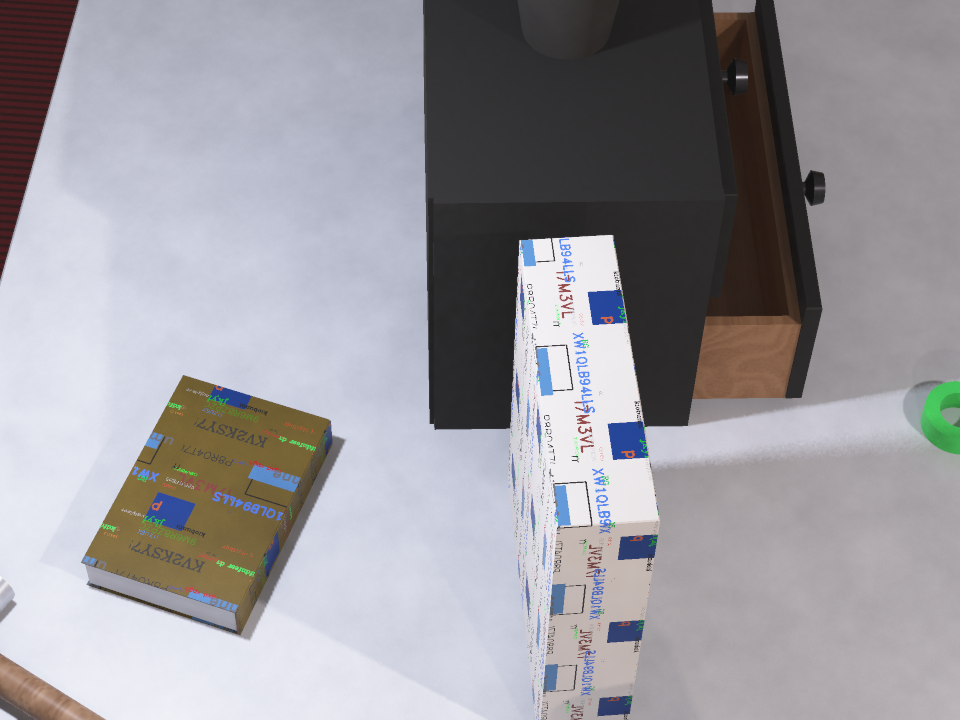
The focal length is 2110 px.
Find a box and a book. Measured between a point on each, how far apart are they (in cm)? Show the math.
Box: at (579, 480), depth ~ 122.2 cm
Book: at (209, 504), depth ~ 149.9 cm
Difference in the image plane ~ 25.2 cm
Depth difference = 149.9 - 122.2 = 27.7 cm
Distance = sqrt(difference in the image plane**2 + depth difference**2) = sqrt(25.2**2 + 27.7**2) = 37.4 cm
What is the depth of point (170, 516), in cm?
149.2
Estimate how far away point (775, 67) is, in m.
1.639
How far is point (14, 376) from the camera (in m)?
1.601
